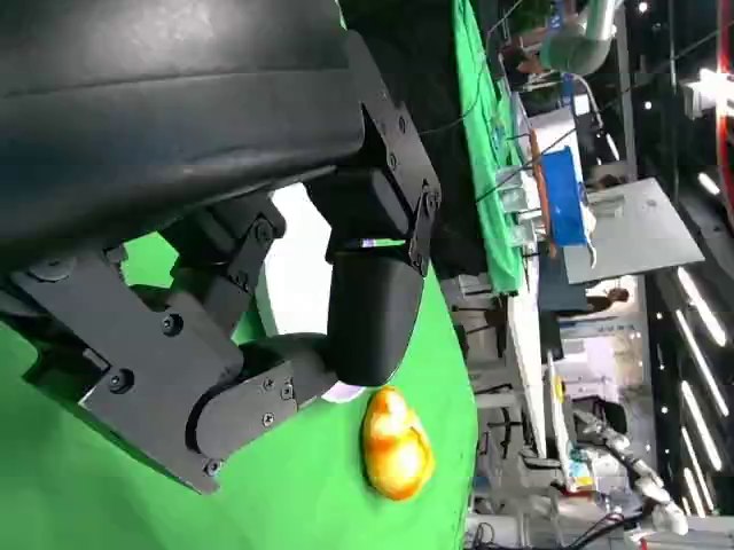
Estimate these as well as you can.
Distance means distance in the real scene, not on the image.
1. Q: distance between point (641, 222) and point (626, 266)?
0.7 feet.
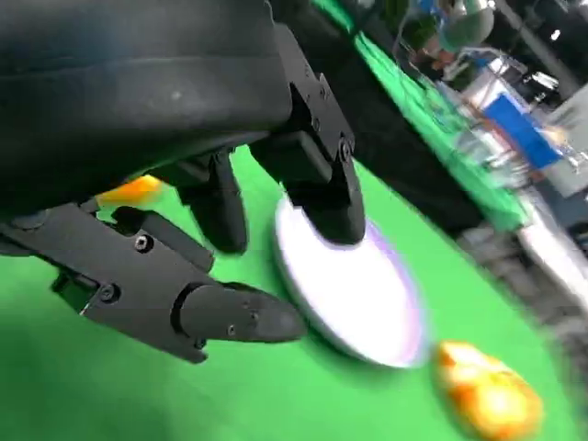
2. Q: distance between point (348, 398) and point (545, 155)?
3.3 feet.
